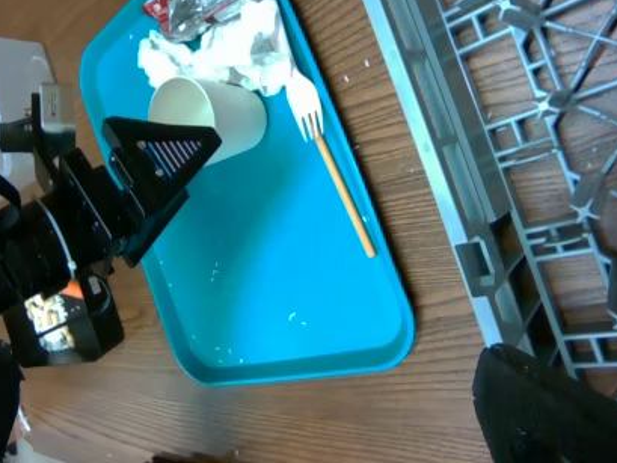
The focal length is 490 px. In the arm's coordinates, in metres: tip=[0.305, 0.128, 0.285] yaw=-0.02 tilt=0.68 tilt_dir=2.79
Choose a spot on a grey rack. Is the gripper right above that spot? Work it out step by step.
Grey rack: pixel (507, 245)
Where the gripper would land: (516, 169)
Gap right in the picture ~ 0.005 m
Gap up in the picture ~ -0.043 m
Picture right, in the arm's axes = (cos(yaw), sin(yaw)) = (cos(-0.02), sin(-0.02)) = (1.000, -0.020)
Picture up, in the arm's axes = (-sin(yaw), cos(yaw)) = (0.020, 1.000)
Move = gap right * picture right + gap up * picture up = 0.005 * (1.000, -0.020) + (-0.043) * (0.020, 1.000) = (0.004, -0.043) m
New position = tip + move = (0.305, 0.128) + (0.004, -0.043) = (0.309, 0.085) m
Distance to move = sqrt(0.004**2 + (-0.043)**2) = 0.043 m
Lined up (within 0.02 m)? 0.043 >= 0.02, so no
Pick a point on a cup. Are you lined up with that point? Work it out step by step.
Cup: pixel (192, 101)
Where the gripper would land: (516, 169)
Gap right in the picture ~ -0.233 m
Gap up in the picture ~ 0.037 m
Picture right, in the arm's axes = (cos(yaw), sin(yaw)) = (cos(-0.02), sin(-0.02)) = (1.000, -0.020)
Picture up, in the arm's axes = (-sin(yaw), cos(yaw)) = (0.020, 1.000)
Move = gap right * picture right + gap up * picture up = -0.233 * (1.000, -0.020) + 0.037 * (0.020, 1.000) = (-0.232, 0.042) m
New position = tip + move = (0.305, 0.128) + (-0.232, 0.042) = (0.073, 0.170) m
Distance to move = sqrt((-0.232)**2 + 0.042**2) = 0.236 m
Lined up (within 0.02 m)? 0.236 >= 0.02, so no
